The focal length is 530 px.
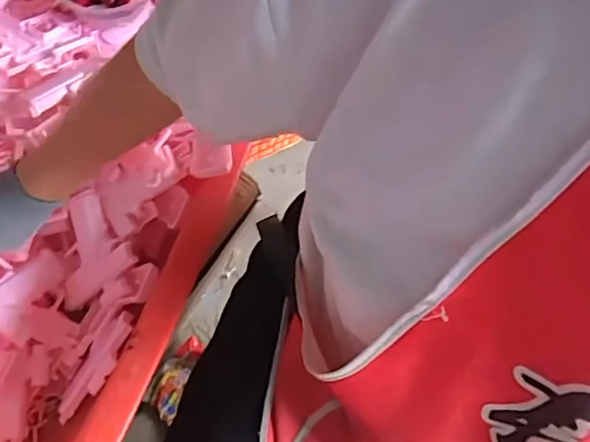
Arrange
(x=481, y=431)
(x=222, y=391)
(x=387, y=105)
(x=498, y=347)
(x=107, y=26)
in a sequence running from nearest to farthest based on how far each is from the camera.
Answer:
1. (x=387, y=105)
2. (x=498, y=347)
3. (x=481, y=431)
4. (x=222, y=391)
5. (x=107, y=26)

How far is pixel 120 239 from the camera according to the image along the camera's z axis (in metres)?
0.570

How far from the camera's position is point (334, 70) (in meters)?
0.249

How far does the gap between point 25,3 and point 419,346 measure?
660 mm

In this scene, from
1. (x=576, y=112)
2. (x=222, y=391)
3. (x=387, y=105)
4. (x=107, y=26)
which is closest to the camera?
(x=576, y=112)

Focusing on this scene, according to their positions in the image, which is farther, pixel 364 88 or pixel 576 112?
pixel 364 88

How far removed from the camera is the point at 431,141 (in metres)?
0.216

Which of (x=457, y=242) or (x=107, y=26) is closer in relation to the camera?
(x=457, y=242)

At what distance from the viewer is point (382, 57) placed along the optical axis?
8.39 inches

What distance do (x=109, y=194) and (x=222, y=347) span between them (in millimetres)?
209

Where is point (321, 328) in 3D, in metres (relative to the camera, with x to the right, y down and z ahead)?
(0.014, 0.073, 0.385)

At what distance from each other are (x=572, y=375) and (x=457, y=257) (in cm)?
5.7

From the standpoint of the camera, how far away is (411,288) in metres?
0.247

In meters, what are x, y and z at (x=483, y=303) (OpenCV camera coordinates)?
(0.070, 0.031, 0.233)

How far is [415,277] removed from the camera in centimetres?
24.4

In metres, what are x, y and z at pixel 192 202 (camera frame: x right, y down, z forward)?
(-0.119, -0.022, 0.596)

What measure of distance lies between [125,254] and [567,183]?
1.505 feet

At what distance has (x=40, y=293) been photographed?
586 mm

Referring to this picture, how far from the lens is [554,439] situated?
24.8 centimetres

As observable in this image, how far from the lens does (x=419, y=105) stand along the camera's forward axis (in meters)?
0.212

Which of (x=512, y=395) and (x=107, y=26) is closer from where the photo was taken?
(x=512, y=395)

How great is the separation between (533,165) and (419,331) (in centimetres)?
8.9

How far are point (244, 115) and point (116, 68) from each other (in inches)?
6.91
